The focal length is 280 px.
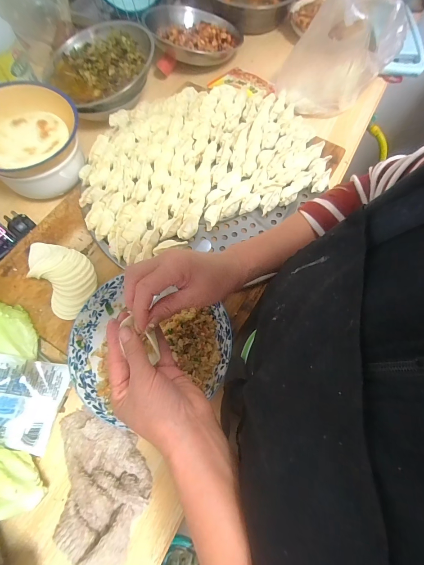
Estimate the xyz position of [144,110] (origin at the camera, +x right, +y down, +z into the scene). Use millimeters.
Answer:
(-129, -327, 537)

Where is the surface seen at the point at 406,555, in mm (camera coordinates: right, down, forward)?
(78, 109, 113)

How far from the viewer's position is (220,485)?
0.693ft

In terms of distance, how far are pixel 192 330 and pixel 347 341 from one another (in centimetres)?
23.5

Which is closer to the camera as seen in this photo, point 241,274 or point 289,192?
point 241,274

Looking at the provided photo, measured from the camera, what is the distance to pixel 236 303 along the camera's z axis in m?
0.41

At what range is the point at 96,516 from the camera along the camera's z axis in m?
0.32

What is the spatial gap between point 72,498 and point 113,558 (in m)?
0.08

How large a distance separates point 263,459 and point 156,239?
1.078ft

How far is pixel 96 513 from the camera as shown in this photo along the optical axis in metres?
0.32

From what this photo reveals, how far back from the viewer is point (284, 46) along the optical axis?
70.6 cm

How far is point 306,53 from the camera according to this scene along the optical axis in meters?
0.53

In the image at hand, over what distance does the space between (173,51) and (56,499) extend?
0.81 metres

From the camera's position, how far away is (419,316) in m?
0.13

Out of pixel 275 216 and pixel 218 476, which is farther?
pixel 275 216

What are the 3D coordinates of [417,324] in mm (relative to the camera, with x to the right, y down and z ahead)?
(96, 19, 132)

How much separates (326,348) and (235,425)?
0.15 m

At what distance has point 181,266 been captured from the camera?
0.27 metres

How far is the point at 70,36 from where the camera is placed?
0.58 metres

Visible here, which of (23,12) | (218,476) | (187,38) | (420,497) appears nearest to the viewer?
(420,497)

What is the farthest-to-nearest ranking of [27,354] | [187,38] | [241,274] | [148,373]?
[187,38]
[27,354]
[241,274]
[148,373]

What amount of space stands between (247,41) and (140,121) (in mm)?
397

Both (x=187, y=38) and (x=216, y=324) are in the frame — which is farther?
(x=187, y=38)
